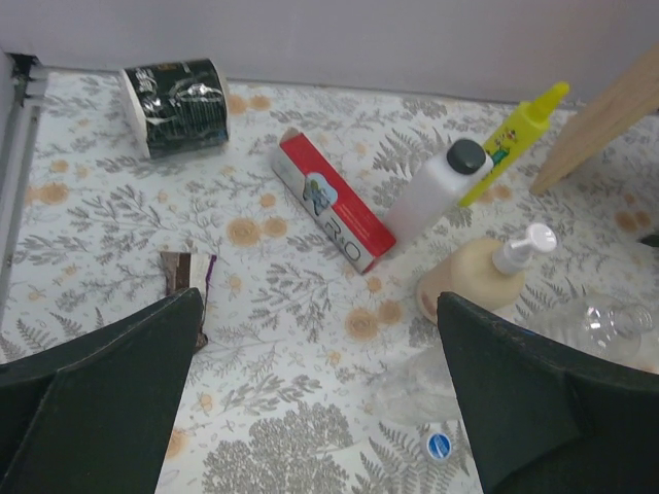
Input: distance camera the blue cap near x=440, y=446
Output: 0.430 metres
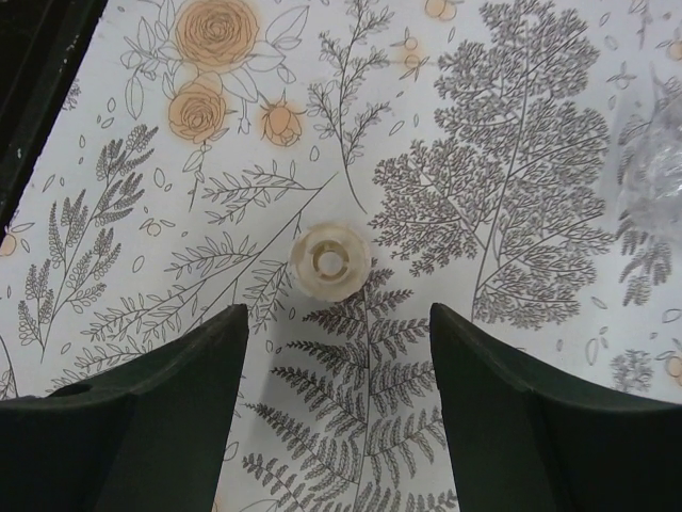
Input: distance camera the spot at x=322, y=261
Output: 0.160 metres
